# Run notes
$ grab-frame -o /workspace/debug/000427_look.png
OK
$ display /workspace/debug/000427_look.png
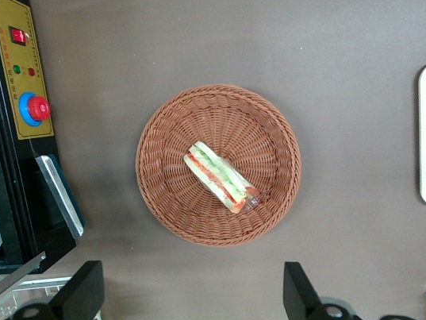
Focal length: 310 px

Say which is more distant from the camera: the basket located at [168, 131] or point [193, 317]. point [193, 317]
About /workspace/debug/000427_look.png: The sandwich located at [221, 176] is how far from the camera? 50.3 cm
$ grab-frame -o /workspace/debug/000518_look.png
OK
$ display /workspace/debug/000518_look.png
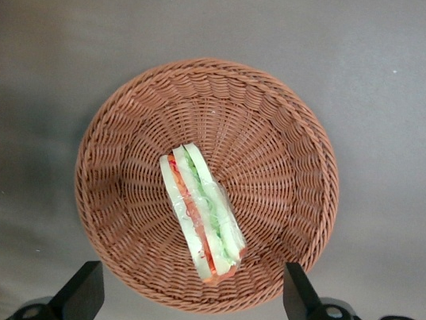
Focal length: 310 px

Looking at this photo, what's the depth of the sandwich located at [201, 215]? 30.0 cm
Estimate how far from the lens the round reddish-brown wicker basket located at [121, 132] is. 36.2 cm
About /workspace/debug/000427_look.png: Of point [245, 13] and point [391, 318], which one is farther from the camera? point [245, 13]
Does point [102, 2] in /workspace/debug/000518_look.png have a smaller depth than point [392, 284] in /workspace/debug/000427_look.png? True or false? true
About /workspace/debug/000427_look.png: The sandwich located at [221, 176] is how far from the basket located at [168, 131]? 14.4 cm
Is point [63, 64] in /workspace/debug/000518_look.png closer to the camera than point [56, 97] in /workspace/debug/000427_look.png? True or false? true
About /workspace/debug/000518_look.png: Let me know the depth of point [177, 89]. 34.4 cm
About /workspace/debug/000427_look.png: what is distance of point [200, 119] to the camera 57.1 cm
